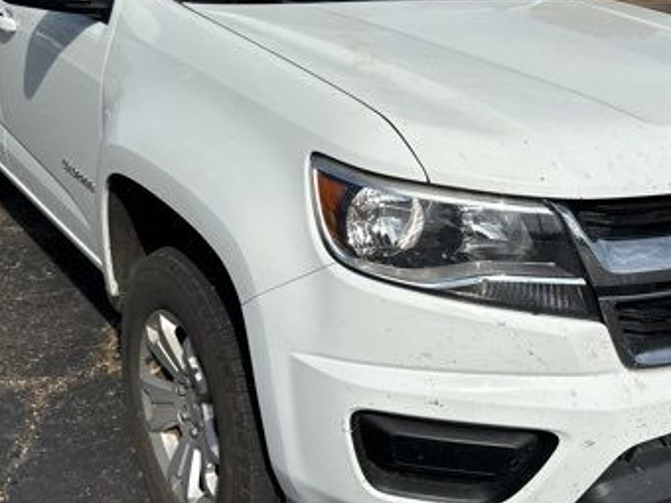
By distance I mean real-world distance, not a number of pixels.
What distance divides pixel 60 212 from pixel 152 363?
37.5 inches

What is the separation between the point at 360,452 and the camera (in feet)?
5.96

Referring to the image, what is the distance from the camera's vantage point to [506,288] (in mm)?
1732

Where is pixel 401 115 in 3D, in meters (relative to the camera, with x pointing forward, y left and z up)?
(1.78, -0.12, 0.26)

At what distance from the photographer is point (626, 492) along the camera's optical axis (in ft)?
6.07

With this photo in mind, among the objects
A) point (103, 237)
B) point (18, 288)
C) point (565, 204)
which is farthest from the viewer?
point (18, 288)

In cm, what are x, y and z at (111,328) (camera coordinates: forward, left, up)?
(371, 85, -29)

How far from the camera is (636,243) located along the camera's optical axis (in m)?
1.77

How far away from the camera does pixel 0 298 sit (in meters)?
3.99

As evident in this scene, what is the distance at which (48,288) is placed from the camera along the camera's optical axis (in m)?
4.09

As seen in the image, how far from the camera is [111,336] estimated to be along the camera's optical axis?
12.0ft

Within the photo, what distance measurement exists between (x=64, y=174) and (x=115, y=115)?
2.16 ft

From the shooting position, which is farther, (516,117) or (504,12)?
(504,12)

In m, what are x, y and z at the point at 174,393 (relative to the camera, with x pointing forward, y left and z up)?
(2.41, 0.39, -0.35)

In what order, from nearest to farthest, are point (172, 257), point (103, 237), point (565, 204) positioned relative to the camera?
point (565, 204) < point (172, 257) < point (103, 237)

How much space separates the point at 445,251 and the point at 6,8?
230cm

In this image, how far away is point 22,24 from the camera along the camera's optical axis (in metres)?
3.24

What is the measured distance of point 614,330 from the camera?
1773mm

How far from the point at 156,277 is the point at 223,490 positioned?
0.51 metres

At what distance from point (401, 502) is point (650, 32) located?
64.7 inches

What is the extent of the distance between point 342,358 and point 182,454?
2.69 ft

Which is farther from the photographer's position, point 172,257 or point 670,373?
point 172,257

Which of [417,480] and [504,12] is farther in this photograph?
[504,12]
